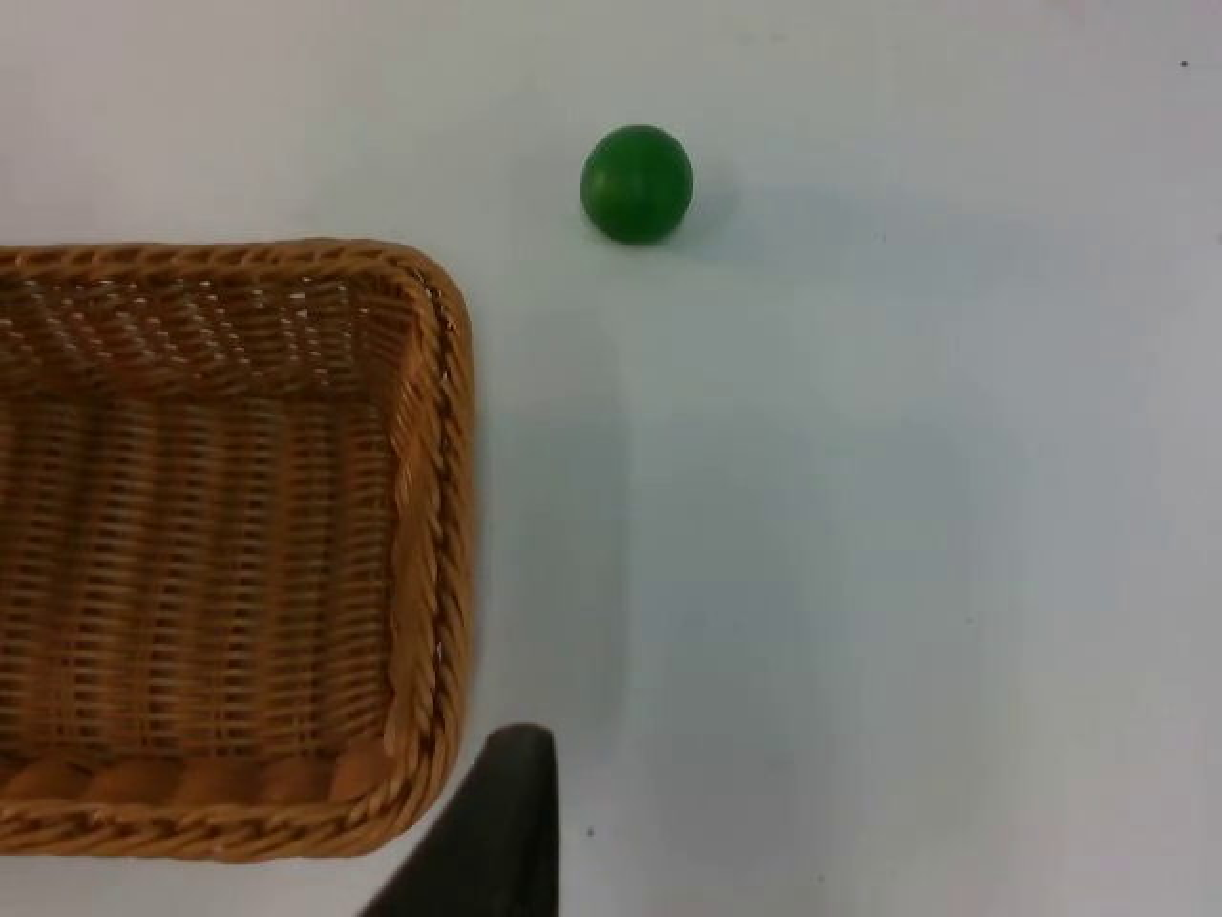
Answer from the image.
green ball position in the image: (638, 184)
